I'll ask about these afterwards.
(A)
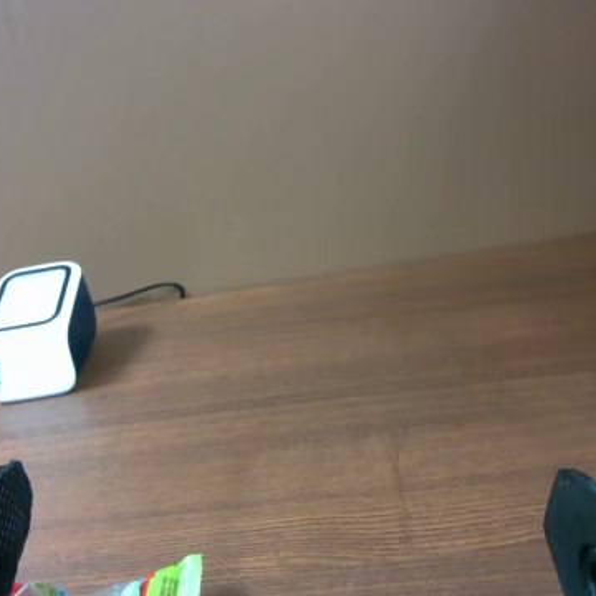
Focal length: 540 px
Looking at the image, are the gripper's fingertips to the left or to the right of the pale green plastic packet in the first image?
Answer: right
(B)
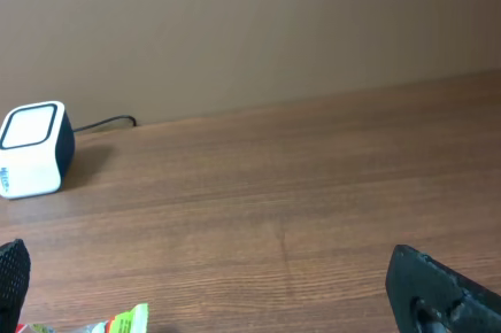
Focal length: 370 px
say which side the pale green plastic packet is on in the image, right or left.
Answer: left
